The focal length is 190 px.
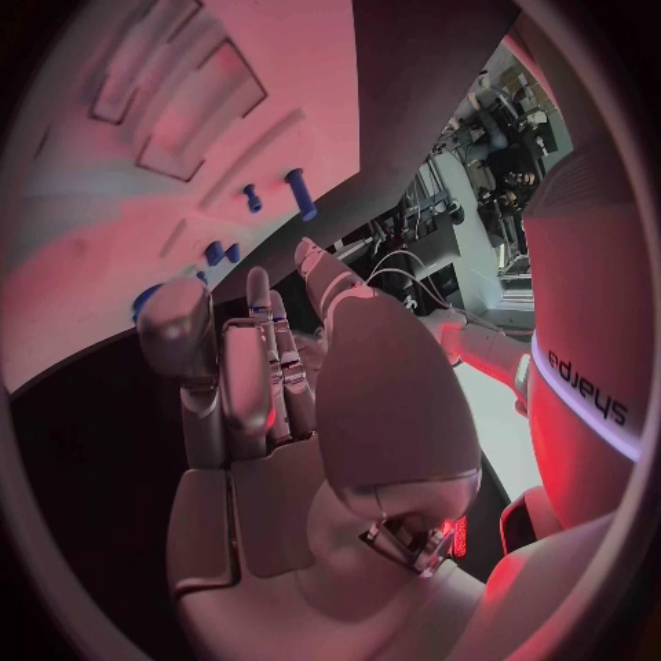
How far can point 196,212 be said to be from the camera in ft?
0.43

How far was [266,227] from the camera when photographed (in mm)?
253

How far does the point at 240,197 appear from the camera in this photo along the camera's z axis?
0.15 meters

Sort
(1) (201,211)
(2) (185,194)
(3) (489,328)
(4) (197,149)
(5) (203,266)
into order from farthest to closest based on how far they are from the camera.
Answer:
(3) (489,328)
(5) (203,266)
(1) (201,211)
(2) (185,194)
(4) (197,149)

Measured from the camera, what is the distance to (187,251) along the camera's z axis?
0.16 meters

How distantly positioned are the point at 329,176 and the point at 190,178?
0.19 meters

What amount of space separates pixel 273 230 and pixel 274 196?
0.10 metres

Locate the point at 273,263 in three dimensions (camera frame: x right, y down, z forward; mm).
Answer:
(-141, -145, 482)

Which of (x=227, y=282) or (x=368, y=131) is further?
(x=227, y=282)

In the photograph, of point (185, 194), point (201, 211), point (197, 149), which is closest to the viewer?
point (197, 149)

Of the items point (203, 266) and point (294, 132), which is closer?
point (294, 132)

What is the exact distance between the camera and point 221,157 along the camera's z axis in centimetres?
10.0

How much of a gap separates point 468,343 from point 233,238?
0.53 metres

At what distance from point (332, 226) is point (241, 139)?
0.40 metres

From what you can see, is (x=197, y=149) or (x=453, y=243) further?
(x=453, y=243)

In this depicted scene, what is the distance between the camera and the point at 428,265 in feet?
4.60

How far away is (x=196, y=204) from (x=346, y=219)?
0.42 m

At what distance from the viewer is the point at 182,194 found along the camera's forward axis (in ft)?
0.34

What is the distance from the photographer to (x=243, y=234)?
0.22 metres

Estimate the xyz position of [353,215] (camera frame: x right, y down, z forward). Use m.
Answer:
(0.077, -0.252, 0.469)

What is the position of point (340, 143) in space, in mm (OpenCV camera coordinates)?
(17, -163, 164)

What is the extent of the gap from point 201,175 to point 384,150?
250 millimetres

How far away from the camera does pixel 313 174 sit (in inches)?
7.54
